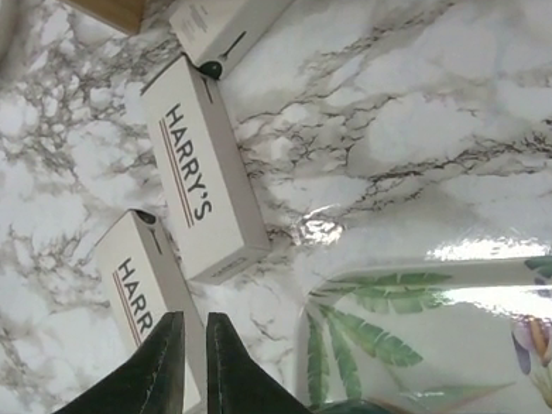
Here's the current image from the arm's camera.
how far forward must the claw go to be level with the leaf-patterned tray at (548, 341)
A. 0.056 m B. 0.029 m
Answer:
A.
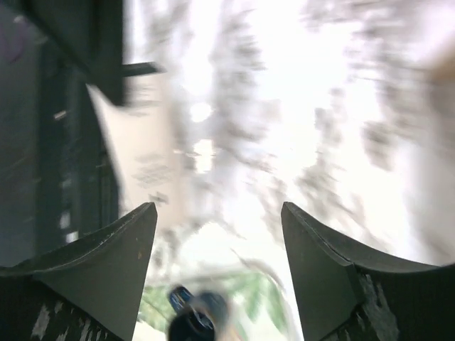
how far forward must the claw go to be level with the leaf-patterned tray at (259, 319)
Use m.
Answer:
0.010 m
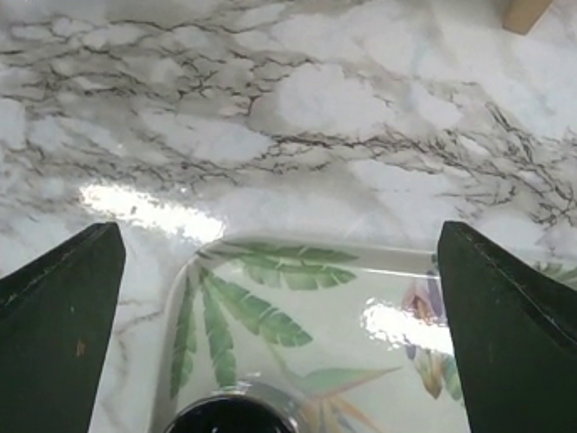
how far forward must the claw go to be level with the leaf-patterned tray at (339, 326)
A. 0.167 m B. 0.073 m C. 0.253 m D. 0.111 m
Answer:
B.
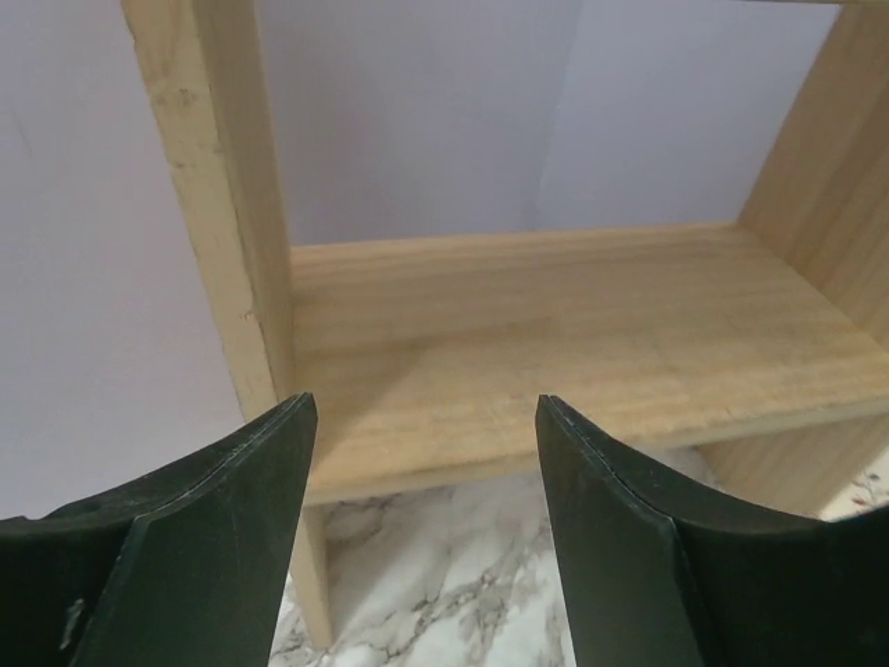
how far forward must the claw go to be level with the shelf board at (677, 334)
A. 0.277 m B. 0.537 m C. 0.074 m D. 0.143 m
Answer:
D.
